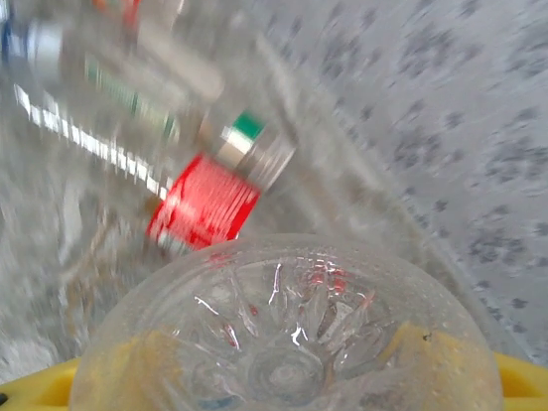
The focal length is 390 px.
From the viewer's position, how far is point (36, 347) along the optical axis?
0.693 feet

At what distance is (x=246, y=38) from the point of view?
38.1cm

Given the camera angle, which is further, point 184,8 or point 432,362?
point 184,8

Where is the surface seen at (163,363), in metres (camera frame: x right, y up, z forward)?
(-0.021, -0.031, 0.075)

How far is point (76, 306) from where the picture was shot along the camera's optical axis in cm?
22.7

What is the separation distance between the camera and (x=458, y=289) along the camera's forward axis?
35.6cm

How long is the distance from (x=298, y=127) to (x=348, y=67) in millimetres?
81

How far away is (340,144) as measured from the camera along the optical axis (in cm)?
37.0

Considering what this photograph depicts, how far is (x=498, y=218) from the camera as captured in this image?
33.5 cm

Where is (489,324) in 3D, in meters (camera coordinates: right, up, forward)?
(0.200, -0.110, 0.353)

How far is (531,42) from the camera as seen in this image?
26.1 cm

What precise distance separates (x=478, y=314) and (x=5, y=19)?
0.425 m

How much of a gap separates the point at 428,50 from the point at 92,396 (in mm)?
334

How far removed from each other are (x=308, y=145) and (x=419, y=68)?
11.4 centimetres

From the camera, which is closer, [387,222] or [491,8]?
[491,8]

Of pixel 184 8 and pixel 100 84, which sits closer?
pixel 100 84

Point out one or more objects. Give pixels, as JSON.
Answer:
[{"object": "clear bottle", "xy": [286, 347]}]

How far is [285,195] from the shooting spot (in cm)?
32.0
